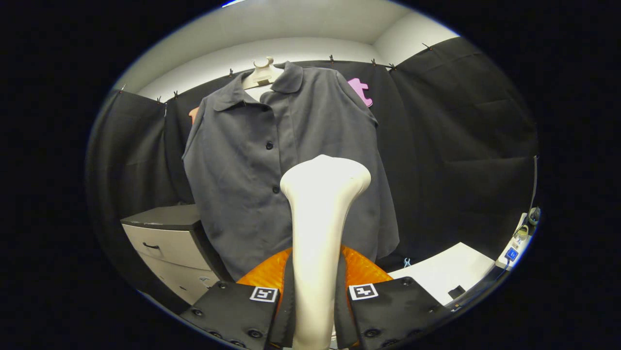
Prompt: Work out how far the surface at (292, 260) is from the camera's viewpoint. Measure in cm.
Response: Around 10.7 centimetres.

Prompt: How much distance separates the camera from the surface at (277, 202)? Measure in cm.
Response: Around 30.1 centimetres.

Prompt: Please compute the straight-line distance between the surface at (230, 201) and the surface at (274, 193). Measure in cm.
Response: Around 9.9 centimetres.

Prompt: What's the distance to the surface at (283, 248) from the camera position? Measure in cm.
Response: Around 29.9 centimetres.

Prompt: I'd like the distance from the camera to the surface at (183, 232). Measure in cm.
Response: Around 26.7 centimetres.

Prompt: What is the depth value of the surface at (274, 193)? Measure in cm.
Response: Around 30.2 centimetres.

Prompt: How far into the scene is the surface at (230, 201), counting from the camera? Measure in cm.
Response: Around 29.6 centimetres.

